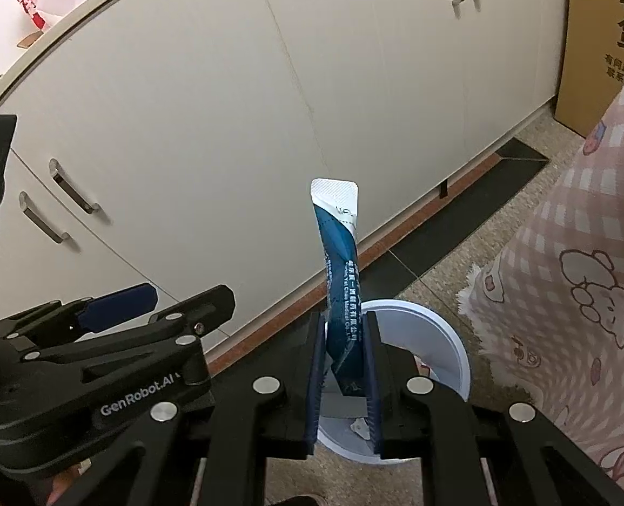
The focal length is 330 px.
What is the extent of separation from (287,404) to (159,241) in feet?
1.60

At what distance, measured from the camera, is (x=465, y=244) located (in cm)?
77.5

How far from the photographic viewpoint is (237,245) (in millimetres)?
595

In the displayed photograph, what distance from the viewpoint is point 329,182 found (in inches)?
6.07

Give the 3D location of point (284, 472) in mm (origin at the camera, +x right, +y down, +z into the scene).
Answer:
(-71, 489, 624)

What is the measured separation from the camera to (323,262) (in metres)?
0.77

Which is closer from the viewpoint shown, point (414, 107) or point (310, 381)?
point (310, 381)

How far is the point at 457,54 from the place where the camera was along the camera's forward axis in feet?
1.76

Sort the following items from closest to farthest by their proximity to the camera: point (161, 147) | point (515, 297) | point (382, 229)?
point (515, 297)
point (161, 147)
point (382, 229)

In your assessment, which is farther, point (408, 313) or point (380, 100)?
point (380, 100)

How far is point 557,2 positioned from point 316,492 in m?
1.39

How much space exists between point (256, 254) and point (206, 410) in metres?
0.57

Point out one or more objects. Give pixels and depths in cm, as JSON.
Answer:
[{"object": "blue sachet", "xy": [339, 284], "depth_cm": 12.7}]

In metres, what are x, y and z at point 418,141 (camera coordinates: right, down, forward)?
(0.226, -0.239, 0.659)

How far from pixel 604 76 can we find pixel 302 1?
3.022 feet

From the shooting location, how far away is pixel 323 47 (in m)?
0.42

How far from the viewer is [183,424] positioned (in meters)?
0.06

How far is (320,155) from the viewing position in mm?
556
